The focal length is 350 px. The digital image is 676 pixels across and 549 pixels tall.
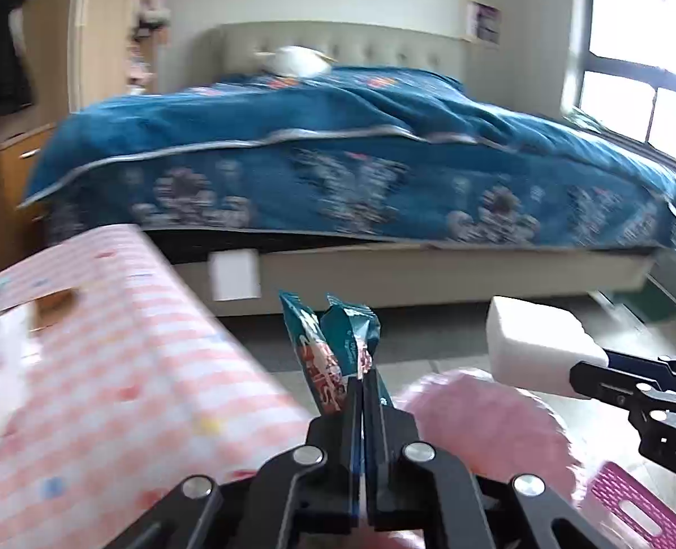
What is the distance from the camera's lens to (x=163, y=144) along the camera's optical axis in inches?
18.28

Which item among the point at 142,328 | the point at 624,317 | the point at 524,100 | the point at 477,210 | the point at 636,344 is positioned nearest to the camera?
the point at 142,328

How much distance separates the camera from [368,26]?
6.642 feet

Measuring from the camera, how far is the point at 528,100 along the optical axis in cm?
212.5

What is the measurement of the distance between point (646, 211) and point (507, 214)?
0.532 m

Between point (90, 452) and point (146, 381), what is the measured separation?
0.217ft

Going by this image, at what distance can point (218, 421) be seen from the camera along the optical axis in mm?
186

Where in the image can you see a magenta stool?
(643,527)

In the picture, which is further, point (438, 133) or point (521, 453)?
point (438, 133)

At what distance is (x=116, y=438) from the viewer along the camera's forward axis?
0.164 m

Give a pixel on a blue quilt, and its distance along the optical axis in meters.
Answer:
(360, 171), 0.570 meters

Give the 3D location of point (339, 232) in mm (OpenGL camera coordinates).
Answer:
(3, 77, -627)

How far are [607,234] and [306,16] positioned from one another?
7.791ft

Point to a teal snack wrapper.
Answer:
(338, 347)

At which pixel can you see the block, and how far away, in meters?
(538,343), 0.158 meters

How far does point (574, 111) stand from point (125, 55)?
2.802 meters

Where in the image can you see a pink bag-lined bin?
(485,419)

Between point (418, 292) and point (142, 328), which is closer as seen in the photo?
point (142, 328)

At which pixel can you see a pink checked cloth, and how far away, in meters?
[133, 368], 0.215 meters

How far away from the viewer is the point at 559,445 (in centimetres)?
32.6

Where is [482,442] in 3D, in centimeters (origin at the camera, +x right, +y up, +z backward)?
(20.8, -24.1, -43.1)

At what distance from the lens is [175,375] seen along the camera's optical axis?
8.43 inches

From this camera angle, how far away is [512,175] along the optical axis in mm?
600
